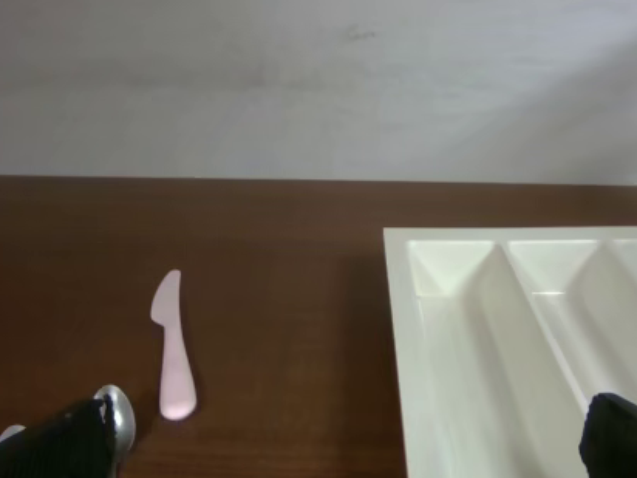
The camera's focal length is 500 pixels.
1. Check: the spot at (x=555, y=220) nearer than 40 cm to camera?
Nope.
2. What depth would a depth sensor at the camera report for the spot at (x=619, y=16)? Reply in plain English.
Depth: 50.3 cm.
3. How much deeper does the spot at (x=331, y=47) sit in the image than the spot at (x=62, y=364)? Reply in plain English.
Something like 19.4 cm.
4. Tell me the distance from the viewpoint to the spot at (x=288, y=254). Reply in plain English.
That's 47.8 cm.
